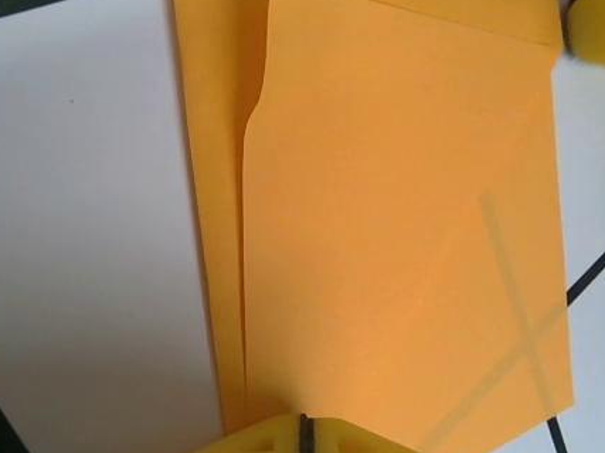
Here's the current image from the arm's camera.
Please report the distance between the lens and pixel (x=162, y=259). Answer: Pixel (x=162, y=259) has a depth from the camera of 8.2 centimetres.
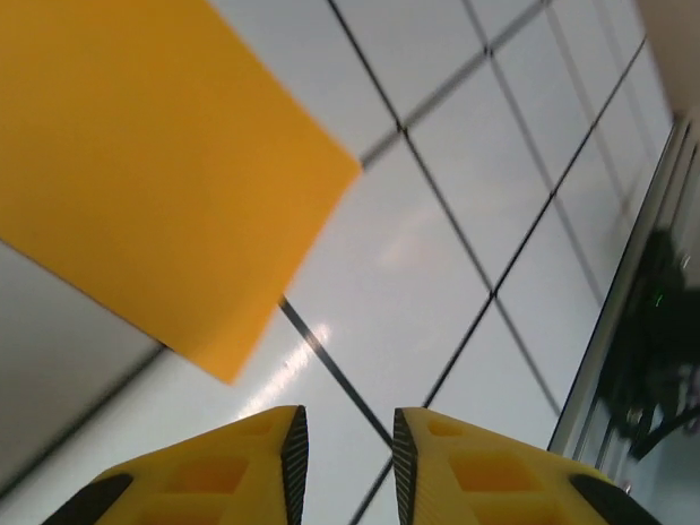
Please report the distance between the lens and pixel (x=588, y=323). Answer: Pixel (x=588, y=323) has a depth from the camera of 31.0 centimetres.
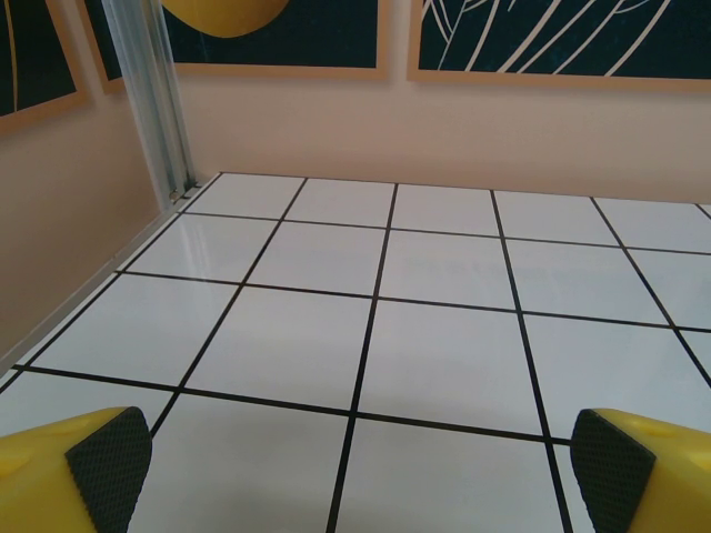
Please report the distance between the lens and pixel (x=331, y=279). Answer: Pixel (x=331, y=279) has a depth from the camera of 33.4 centimetres.
